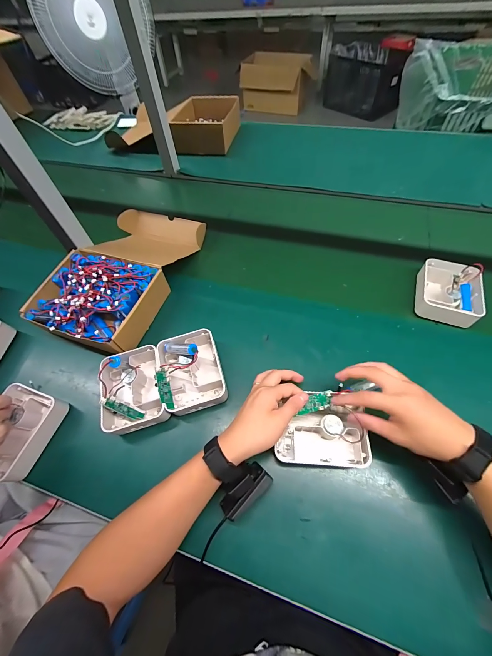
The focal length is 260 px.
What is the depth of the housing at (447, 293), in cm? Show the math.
Endpoints: (414, 295), (484, 295)
Real span ≈ 13.6 cm
Apparent span = 484 − 414 = 70 px
Depth = focal length × real span ÷ apparent span = 260 × 13.6 ÷ 70 = 50.5 cm
